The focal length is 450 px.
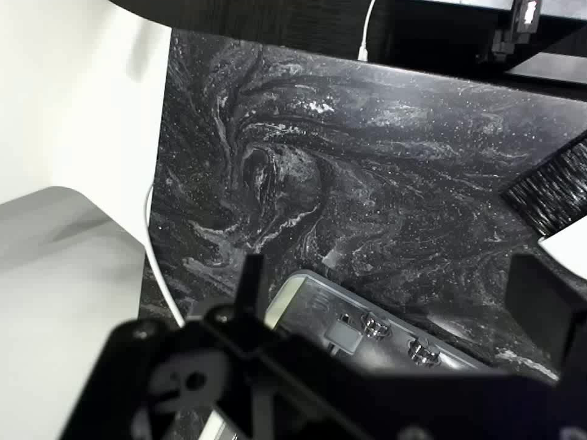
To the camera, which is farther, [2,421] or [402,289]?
[2,421]

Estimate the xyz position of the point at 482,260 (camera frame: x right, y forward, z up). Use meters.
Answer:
(0.209, 0.494, -0.044)

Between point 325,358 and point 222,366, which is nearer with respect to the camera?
point 325,358

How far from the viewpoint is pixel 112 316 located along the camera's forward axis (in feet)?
2.995

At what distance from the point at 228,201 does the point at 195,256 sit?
0.283 feet

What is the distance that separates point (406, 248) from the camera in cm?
51.1

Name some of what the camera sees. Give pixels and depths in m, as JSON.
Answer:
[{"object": "white chair", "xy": [29, 109], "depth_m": 0.762}]

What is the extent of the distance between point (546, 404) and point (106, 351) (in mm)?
89

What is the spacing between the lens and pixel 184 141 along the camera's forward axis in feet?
1.773

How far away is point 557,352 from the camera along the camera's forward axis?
12.8 cm

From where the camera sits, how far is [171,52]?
0.518 meters

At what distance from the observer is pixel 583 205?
448mm

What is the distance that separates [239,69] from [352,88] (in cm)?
13.0

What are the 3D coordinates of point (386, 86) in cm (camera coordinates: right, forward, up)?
(10.0, 48.2, 14.4)

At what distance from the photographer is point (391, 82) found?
0.480m

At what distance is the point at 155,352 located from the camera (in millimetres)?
100

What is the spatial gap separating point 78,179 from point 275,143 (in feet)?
1.828

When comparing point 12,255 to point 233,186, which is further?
point 12,255
